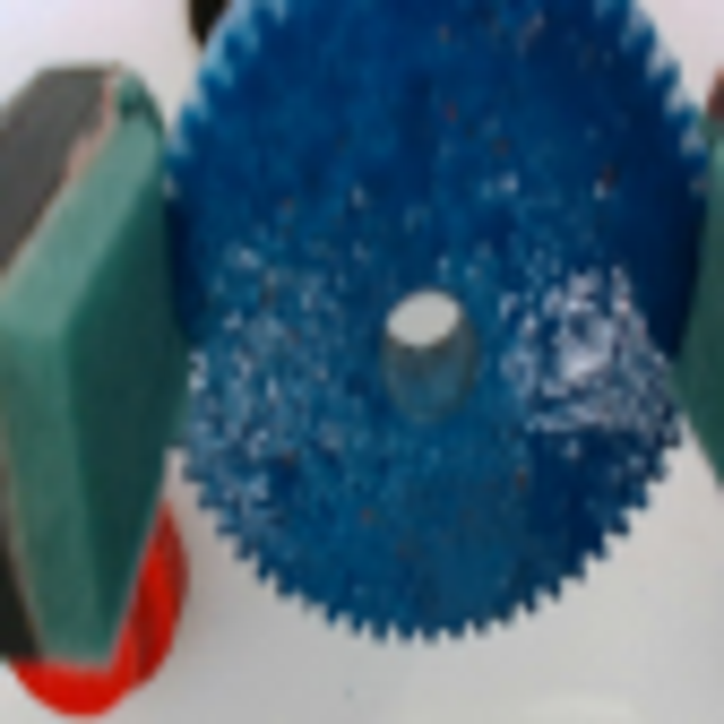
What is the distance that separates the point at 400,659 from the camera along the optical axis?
32.7 cm

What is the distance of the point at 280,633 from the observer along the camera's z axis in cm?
31.1

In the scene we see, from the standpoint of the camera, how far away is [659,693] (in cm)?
35.8

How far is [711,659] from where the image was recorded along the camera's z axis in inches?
13.69

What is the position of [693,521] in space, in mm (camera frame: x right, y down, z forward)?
(169, 82, 311)

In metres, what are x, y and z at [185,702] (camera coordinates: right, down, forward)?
(-0.097, 0.183, 0.321)

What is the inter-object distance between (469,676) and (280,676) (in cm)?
10.4

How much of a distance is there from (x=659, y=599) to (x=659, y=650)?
0.043 m

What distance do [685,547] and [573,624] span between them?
0.073 metres

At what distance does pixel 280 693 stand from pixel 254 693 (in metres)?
0.014

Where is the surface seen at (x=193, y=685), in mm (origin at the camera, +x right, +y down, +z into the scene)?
(-91, 171, 319)

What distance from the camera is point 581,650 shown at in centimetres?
33.9

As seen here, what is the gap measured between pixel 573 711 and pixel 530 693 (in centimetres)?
3.6

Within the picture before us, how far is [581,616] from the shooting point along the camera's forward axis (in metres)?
0.331

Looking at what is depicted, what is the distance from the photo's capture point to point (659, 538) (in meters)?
0.312

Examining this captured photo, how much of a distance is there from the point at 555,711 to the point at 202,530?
9.31 inches

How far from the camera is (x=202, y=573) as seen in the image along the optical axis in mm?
297

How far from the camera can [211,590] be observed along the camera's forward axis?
0.986 ft
